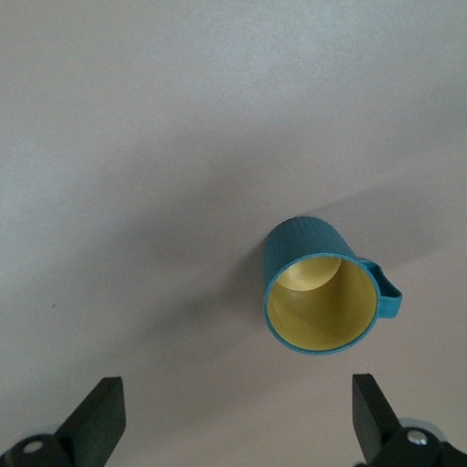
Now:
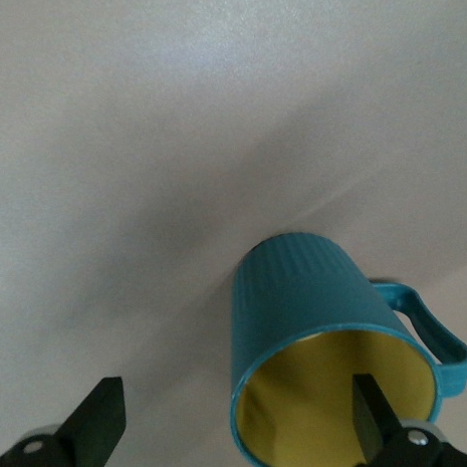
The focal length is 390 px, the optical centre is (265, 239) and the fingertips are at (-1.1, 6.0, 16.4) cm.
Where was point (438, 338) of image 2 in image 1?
[385, 288]
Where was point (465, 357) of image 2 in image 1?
[398, 296]
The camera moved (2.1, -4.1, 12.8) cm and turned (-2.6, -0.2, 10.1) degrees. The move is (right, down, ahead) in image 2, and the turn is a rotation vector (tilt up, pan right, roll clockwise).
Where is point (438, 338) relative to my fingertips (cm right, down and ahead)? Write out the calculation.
Same point in image 1: (385, 288)
Lens distortion: small
Corrected for the turn = (385, 288) rotated by (2.6, 0.2, -10.1) degrees = (391, 248)
Parallax in y = 248 − 338 = -90 px
Pixels from centre = 248 − 239 = 9 px
Depth = (focal length × move down − pixels from centre × move ahead) ÷ parallax = (390 × (-4.1) − 9 × 12.8) ÷ (-90) = (-1599 − 115.2) ÷ (-90) = -1714.2 ÷ (-90) = 19.0 cm
Right of the camera = (x − centre x) × depth ÷ focal length = (438 − 265) × 19.0 ÷ 390 = 8.4 cm
Down from the camera = (y − centre y) × depth ÷ focal length = (338 − 239) × 19.0 ÷ 390 = 4.8 cm
Offset = (right, down, depth) − fingertips = (8.4, 4.8, 19.0) − (-1.1, 6.0, 16.4) = (9.5, -1.2, 2.6) cm
If I closed now, would that point be between the fingertips? no
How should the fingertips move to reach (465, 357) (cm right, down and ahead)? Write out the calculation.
Same point in image 1: (398, 296)
Lens distortion: small
Corrected for the turn = (398, 296) rotated by (2.6, 0.2, -10.1) degrees = (405, 254)
Parallax in y = 254 − 357 = -103 px
Pixels from centre = 254 − 239 = 15 px
Depth = (focal length × move down − pixels from centre × move ahead) ÷ parallax = (390 × (-4.1) − 15 × 12.8) ÷ (-103) = (-1599 − 192) ÷ (-103) = -1791 ÷ (-103) = 17.4 cm
Right of the camera = (x − centre x) × depth ÷ focal length = (465 − 265) × 17.4 ÷ 390 = 8.9 cm
Down from the camera = (y − centre y) × depth ÷ focal length = (357 − 239) × 17.4 ÷ 390 = 5.3 cm
Offset = (right, down, depth) − fingertips = (8.9, 5.3, 17.4) − (-1.1, 6.0, 16.4) = (10.0, -0.7, 1.0) cm
If I closed now, would that point be between the fingertips? no
